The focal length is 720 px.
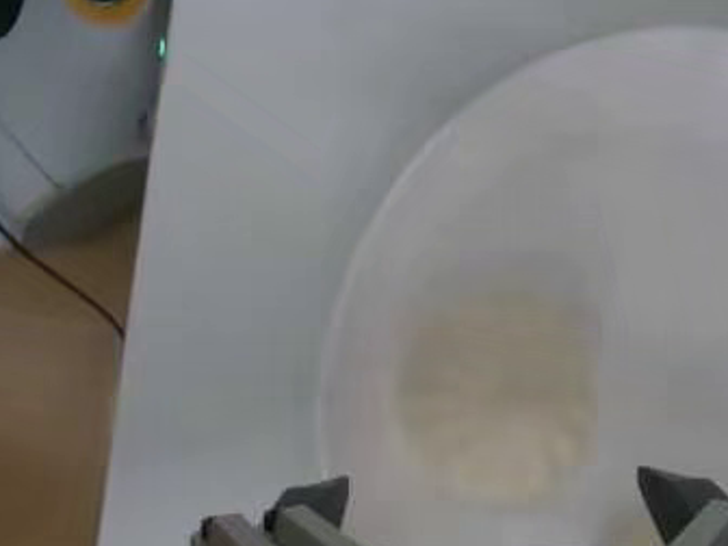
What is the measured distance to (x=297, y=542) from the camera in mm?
169

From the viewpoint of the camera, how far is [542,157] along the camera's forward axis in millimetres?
281

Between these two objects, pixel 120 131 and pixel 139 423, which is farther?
pixel 120 131

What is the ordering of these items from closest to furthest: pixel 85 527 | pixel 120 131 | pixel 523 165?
1. pixel 523 165
2. pixel 120 131
3. pixel 85 527

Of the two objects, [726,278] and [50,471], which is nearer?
[726,278]

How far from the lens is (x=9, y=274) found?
1070mm

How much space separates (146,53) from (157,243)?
0.602 metres

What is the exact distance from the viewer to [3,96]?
0.819 m

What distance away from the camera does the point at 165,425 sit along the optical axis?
11.42 inches

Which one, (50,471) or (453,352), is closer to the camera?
(453,352)

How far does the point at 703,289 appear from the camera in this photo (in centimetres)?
29.3

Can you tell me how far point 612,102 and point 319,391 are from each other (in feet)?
0.527

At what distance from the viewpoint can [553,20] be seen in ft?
0.991

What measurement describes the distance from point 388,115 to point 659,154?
0.373ft

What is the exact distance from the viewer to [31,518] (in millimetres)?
1058

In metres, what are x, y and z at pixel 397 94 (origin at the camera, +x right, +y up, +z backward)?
(0.015, 0.073, -0.299)

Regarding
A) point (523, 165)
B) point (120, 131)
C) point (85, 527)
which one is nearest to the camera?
point (523, 165)

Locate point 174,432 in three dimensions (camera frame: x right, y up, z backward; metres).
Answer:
(-0.074, -0.063, -0.290)

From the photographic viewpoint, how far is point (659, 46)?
273 millimetres

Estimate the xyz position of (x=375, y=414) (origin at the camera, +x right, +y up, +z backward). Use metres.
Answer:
(0.005, -0.055, -0.278)

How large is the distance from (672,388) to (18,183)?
0.748 metres

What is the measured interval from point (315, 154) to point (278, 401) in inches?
3.95

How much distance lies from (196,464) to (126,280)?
0.830 m
